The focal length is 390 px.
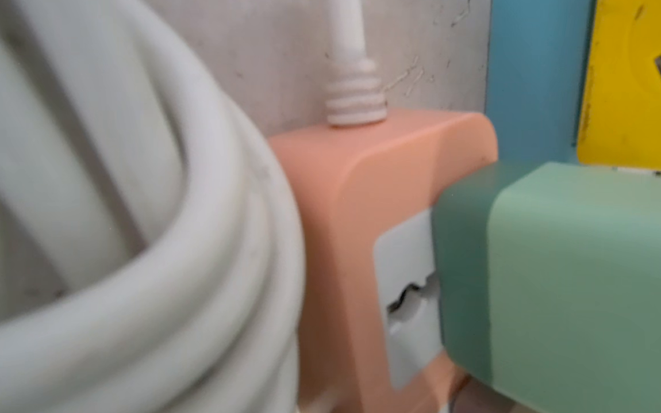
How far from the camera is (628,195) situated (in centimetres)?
5.5

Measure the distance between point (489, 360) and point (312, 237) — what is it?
0.044 meters

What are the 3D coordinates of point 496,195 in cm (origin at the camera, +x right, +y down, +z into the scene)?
(2.9, -0.2, 6.5)

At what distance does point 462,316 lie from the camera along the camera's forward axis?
7.6 cm

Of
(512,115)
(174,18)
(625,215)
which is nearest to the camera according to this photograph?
(625,215)

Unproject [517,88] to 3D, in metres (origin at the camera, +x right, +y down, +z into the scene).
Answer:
(0.060, -0.035, 0.119)

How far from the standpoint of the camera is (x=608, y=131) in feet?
0.309

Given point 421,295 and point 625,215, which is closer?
point 625,215

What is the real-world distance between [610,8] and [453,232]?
0.236ft

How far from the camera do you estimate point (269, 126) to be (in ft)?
0.281

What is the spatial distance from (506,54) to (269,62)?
8.1cm

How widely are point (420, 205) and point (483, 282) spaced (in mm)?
18

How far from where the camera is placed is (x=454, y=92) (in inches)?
4.71

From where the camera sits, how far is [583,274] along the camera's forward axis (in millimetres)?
54

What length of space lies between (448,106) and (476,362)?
0.074m

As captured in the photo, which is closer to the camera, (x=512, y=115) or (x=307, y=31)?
(x=307, y=31)

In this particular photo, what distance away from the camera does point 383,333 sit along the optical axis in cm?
7.2

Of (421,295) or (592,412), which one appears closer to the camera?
(592,412)

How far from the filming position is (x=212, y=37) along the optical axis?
0.251 feet

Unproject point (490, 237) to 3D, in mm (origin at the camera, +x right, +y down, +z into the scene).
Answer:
(28, 5, 65)

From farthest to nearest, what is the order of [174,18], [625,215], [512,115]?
[512,115]
[174,18]
[625,215]

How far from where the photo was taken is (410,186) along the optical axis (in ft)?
0.229

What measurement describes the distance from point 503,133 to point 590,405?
8.8cm
